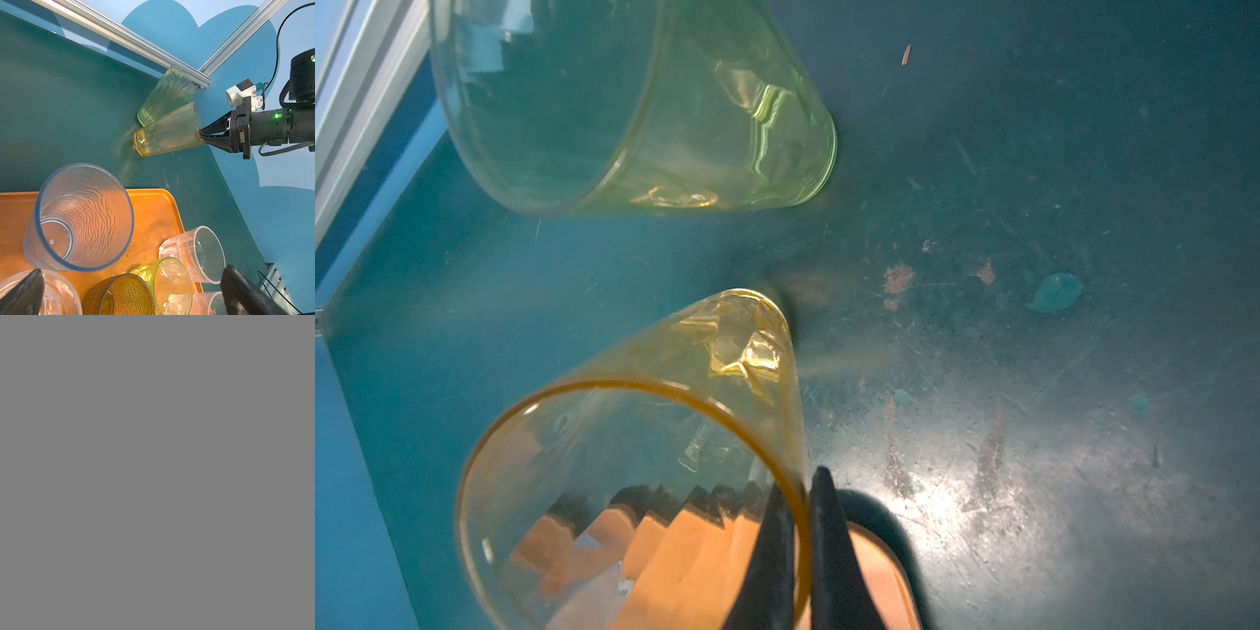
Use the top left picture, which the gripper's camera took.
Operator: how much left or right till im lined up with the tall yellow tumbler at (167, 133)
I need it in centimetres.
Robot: 8.1 cm right.
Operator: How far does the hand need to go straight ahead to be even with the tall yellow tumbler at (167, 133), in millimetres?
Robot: ~314 mm.
